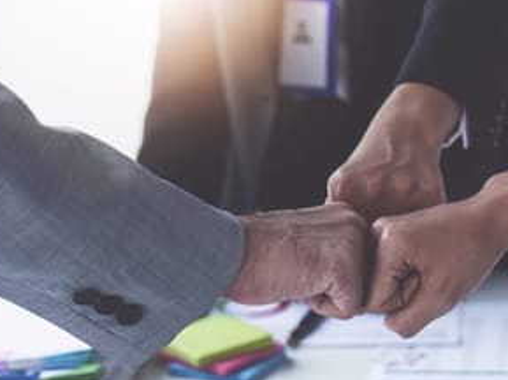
which is deeper the spot at <39, 11> or the green sticky note at <217, 340>
Answer:
the spot at <39, 11>
Checking: how far is the spot at <406, 109> from my camera right now?
Answer:
approx. 5.1 ft
What is the distance between the camera and the id badge?
Answer:
approx. 5.4 ft
From where this photo was taken, how far away is the spot at <6, 120>?
Answer:
approx. 4.1 ft
How far does the camera sit from the spot at <164, 143>?
Answer:
approx. 5.6 ft
